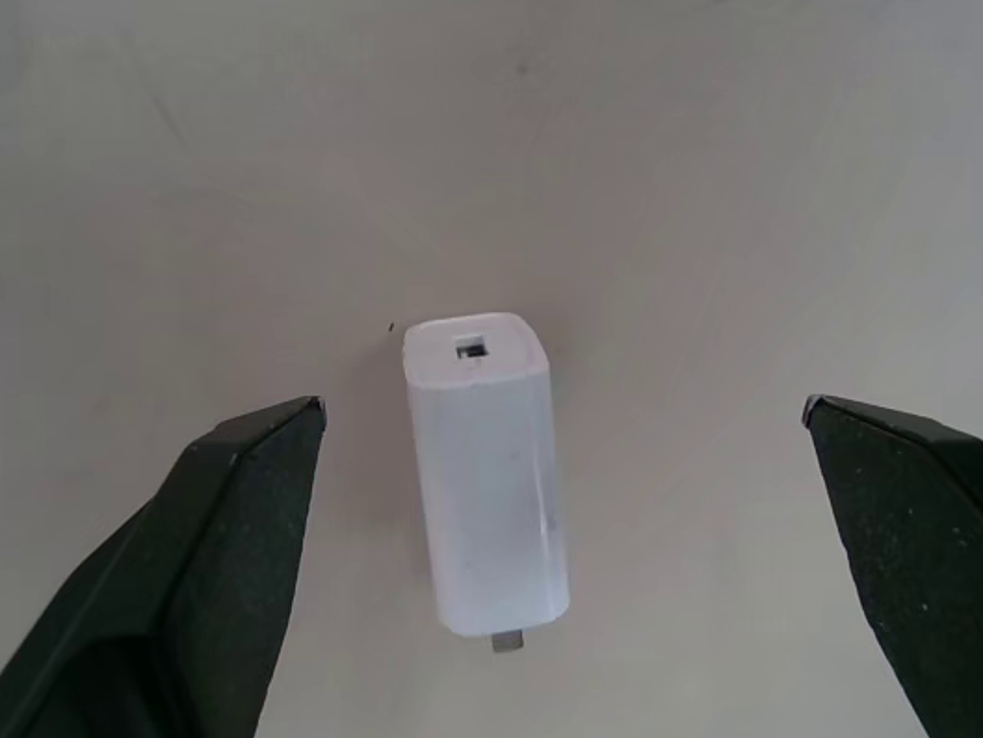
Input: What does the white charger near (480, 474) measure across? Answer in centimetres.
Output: Around 2.2 cm, I'd say.
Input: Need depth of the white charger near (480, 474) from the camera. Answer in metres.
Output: The camera is 0.115 m from the white charger near (480, 474).
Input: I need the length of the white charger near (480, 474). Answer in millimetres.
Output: Estimated 55 mm.
